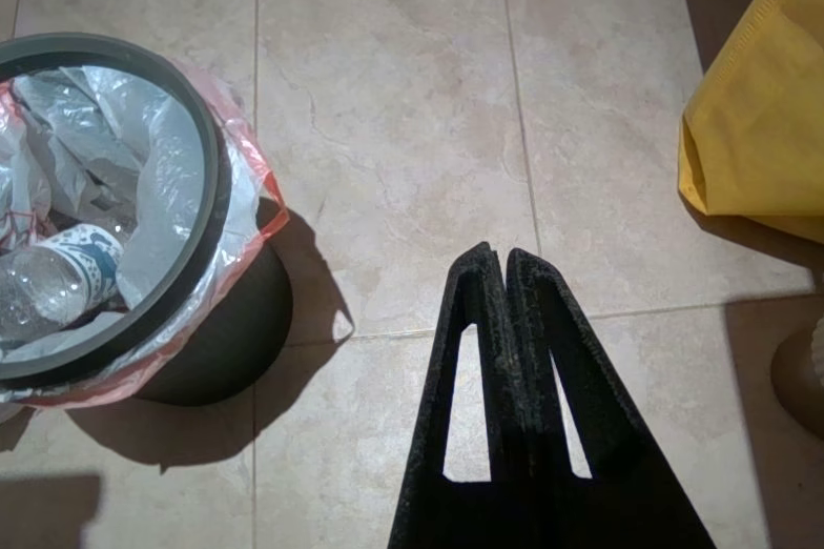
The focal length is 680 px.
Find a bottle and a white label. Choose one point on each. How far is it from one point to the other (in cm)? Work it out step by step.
Bottle: at (47, 281), depth ≈ 50.0 cm
White label: at (85, 244), depth ≈ 52.1 cm
Gap across the image ≈ 3.3 cm
Depth gap = 52.1 - 50.0 = 2.1 cm
Straight-line distance = sqrt(gap across the image^2 + depth gap^2) = sqrt(3.3^2 + 2.1^2) = 3.9 cm
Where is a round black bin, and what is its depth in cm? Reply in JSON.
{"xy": [234, 344], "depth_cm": 59.9}
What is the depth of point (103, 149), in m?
0.533
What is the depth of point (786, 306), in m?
0.693
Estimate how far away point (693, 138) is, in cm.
70.2
